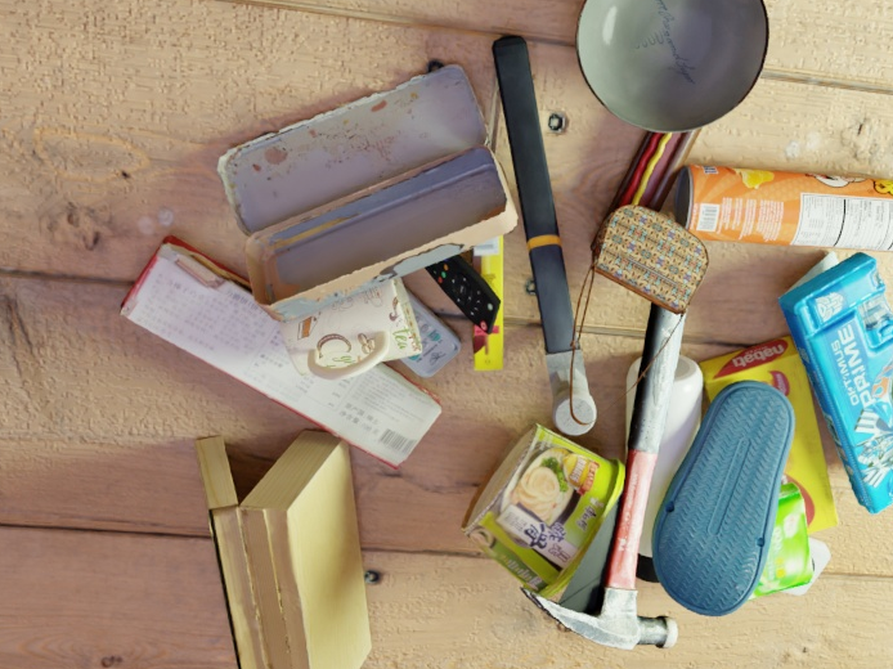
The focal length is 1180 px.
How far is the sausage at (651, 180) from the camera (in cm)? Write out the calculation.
Opposite edges: (605, 220), (697, 129)
Actual size across the line of sight ≈ 10.9 cm
Apparent size = √((697 - 605)² + (220 - 129)²) = 129 px
Distance from the camera = focal length × actual size / apparent size = 1180 × 10.9 / 129 = 99.7 cm
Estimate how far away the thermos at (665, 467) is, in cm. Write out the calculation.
Opposite edges: (640, 362), (640, 553)
Actual size across the line of sight ≈ 18.0 cm
Apparent size = 553 - 362 = 191 px
Distance from the camera = focal length × actual size / apparent size = 1180 × 18.0 / 191 = 111.2 cm
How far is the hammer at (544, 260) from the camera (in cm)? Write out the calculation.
Opposite edges: (512, 36), (577, 436)
Actual size across the line of sight ≈ 33.1 cm
Apparent size = √((577 - 512)² + (436 - 36)²) = 405 px
Distance from the camera = focal length × actual size / apparent size = 1180 × 33.1 / 405 = 96.4 cm
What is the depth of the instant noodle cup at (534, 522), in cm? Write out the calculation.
Opposite edges: (598, 455), (522, 587)
Actual size across the line of sight ≈ 13.7 cm
Apparent size = √((598 - 522)² + (587 - 455)²) = 152 px
Distance from the camera = focal length × actual size / apparent size = 1180 × 13.7 / 152 = 106.4 cm
